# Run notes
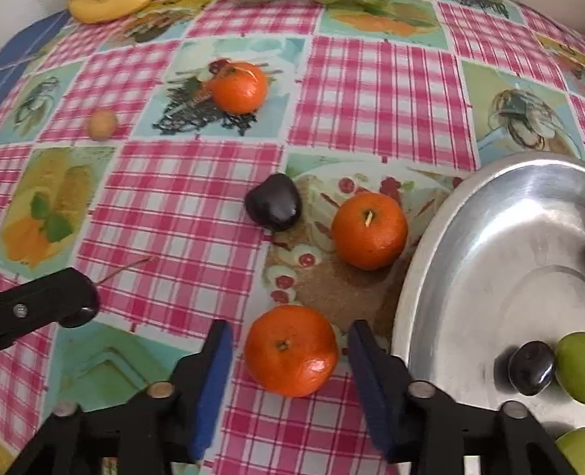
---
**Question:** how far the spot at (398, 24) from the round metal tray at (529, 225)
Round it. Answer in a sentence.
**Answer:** Taking depth into account, the spot at (398, 24) and the round metal tray at (529, 225) are 21 cm apart.

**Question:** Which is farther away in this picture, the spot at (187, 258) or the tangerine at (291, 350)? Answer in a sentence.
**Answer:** Between the spot at (187, 258) and the tangerine at (291, 350), the greater distance from the camera belongs to the spot at (187, 258).

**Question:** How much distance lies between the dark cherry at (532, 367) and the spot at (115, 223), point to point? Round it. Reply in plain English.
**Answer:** Straight-line distance, the dark cherry at (532, 367) to the spot at (115, 223): 25 cm.

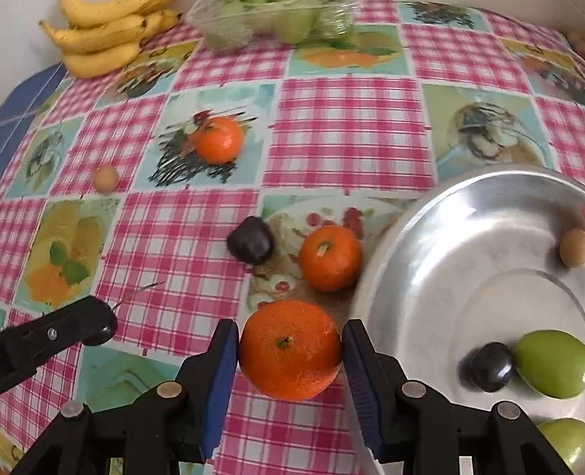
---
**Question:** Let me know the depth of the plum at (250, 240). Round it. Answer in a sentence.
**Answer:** From the look of it, the plum at (250, 240) is 19 cm from the camera.

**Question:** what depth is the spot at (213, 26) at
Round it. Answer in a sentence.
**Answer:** The distance between the camera and the spot at (213, 26) comes out to 28 cm.

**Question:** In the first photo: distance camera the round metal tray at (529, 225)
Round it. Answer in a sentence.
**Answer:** The distance between the lens and the round metal tray at (529, 225) is 16 cm.

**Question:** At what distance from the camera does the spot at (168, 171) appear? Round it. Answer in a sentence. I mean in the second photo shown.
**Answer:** The camera sees the spot at (168, 171) at a depth of 26 cm.

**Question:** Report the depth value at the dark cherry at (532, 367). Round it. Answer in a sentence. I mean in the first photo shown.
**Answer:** The distance from the camera to the dark cherry at (532, 367) is 12 cm.

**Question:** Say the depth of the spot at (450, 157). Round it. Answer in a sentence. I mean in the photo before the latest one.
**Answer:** From the lens, the spot at (450, 157) is about 19 cm away.

